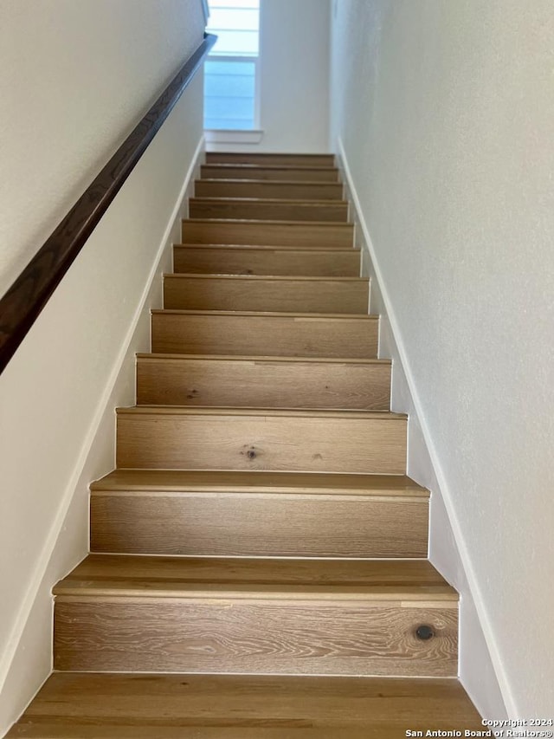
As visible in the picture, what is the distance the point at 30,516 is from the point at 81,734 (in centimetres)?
40

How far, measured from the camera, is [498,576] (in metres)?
0.98

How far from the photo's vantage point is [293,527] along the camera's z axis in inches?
52.7

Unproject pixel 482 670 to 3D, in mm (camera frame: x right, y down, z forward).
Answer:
(397, 579, 1006)

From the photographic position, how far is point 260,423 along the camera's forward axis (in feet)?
5.08

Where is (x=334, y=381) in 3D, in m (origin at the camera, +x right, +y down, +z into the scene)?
(0.20, 0.04, 1.77)

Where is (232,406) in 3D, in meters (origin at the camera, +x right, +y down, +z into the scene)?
(-0.15, 0.12, 1.74)

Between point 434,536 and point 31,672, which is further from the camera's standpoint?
point 434,536

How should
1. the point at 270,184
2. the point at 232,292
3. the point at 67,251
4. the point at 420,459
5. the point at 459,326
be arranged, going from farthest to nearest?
the point at 270,184 → the point at 232,292 → the point at 420,459 → the point at 459,326 → the point at 67,251

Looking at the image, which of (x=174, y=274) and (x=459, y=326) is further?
(x=174, y=274)

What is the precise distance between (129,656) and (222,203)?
228 cm

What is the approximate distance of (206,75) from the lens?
14.5 ft

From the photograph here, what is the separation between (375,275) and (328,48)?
3.16 m

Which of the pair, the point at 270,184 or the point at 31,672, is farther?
the point at 270,184

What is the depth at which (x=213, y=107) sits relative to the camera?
4430 millimetres

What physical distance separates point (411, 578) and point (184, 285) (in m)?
1.44

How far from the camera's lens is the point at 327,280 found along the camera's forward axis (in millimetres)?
2199

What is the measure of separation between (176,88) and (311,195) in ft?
4.33

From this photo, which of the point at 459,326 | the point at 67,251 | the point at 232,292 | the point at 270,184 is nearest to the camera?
the point at 67,251

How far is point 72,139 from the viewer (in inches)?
45.7

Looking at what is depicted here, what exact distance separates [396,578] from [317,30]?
14.8ft

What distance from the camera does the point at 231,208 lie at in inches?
111

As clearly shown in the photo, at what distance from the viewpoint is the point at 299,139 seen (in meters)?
4.38
